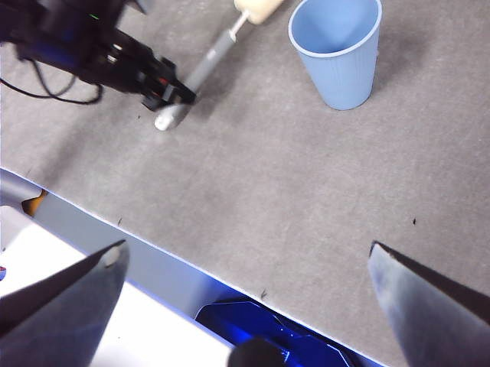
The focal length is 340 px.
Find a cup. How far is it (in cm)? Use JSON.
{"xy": [334, 34], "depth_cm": 36.2}
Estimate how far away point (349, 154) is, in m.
0.37
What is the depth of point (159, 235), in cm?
42.4
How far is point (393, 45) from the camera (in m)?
0.40
